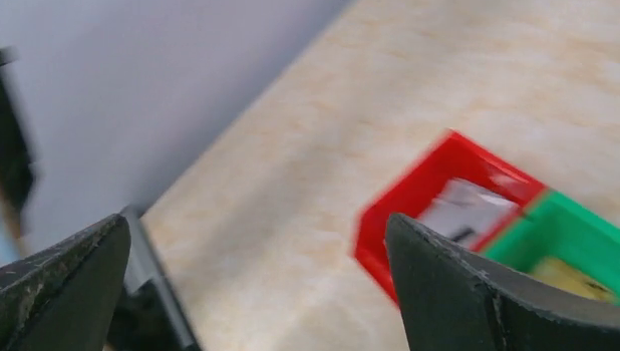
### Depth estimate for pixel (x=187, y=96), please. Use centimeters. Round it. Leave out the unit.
79

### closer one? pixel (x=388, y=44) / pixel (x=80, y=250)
pixel (x=80, y=250)

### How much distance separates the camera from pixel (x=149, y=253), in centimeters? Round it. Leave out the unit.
74

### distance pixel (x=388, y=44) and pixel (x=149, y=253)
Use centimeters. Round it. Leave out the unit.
54

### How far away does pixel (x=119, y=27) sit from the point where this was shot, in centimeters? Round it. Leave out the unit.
67

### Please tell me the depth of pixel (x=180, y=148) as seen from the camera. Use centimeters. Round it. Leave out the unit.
84

